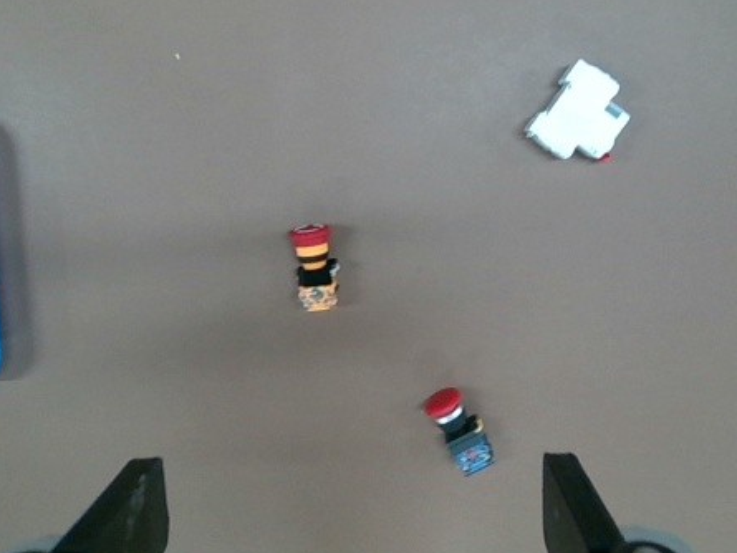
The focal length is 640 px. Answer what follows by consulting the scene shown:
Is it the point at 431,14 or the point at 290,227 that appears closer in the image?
the point at 431,14

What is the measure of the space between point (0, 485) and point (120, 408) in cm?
16.3

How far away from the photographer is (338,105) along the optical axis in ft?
1.925

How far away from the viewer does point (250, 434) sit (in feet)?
2.181

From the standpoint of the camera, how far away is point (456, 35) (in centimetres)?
56.4

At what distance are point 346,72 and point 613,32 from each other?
0.243m

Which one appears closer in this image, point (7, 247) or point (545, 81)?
point (545, 81)

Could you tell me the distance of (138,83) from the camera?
0.599 metres

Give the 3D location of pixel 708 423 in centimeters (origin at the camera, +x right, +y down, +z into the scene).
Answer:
(33.2, 14.3, 61.9)

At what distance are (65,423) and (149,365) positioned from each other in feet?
0.372

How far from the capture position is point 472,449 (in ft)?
2.021

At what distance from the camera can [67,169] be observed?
62.3 centimetres

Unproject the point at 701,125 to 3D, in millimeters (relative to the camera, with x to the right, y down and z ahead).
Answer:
(303, -138, 560)

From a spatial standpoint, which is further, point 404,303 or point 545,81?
point 404,303

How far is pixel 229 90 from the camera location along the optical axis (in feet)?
1.944

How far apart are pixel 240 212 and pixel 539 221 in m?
0.283

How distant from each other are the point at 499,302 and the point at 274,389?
0.239 meters

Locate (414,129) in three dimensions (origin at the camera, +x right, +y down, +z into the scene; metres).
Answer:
(0.043, -0.136, 0.585)

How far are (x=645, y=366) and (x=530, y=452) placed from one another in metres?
0.140

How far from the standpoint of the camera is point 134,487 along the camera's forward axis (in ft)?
0.453

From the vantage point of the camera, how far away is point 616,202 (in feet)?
1.909
